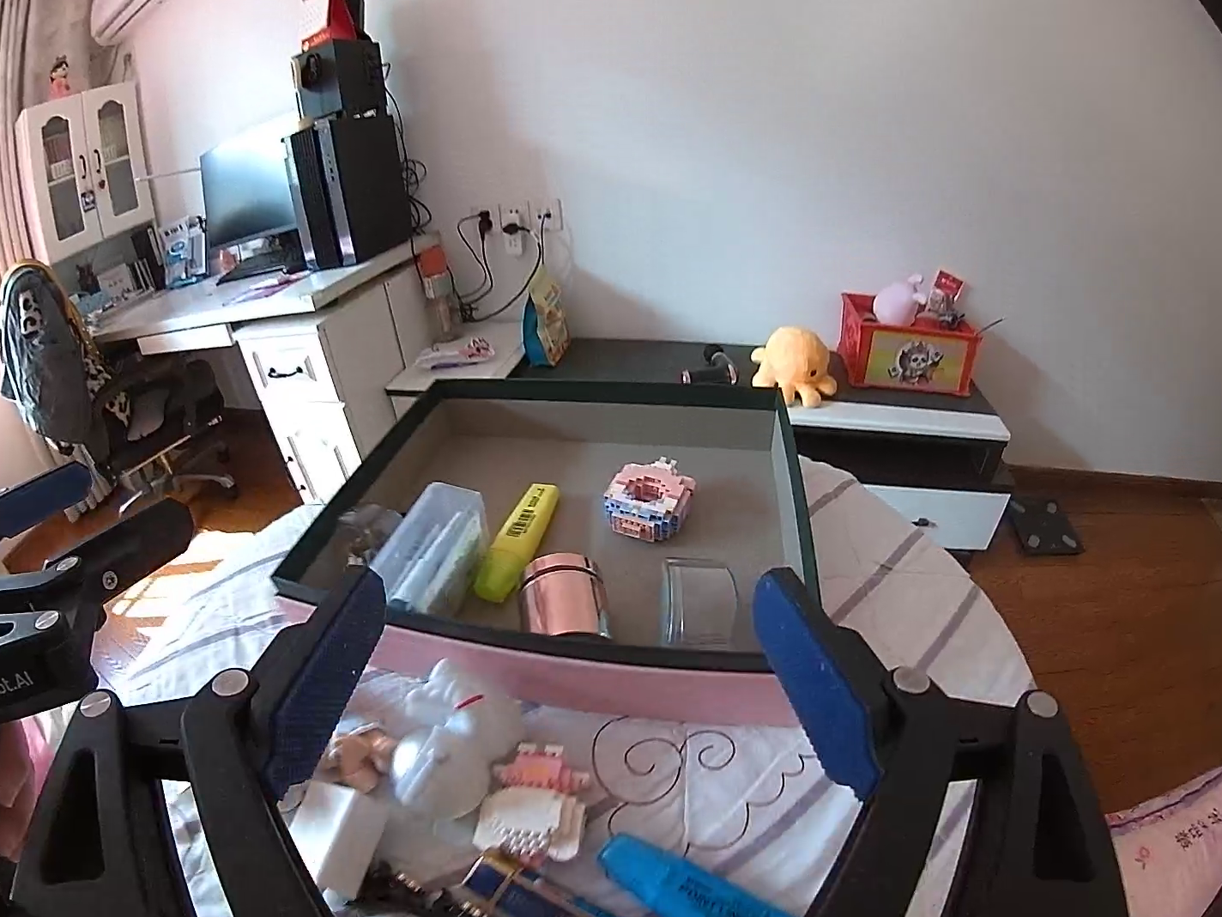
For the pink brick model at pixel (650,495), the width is 5 centimeters.
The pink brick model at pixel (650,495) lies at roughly 34 centimeters from the camera.
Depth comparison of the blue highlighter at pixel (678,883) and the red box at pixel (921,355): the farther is the red box.
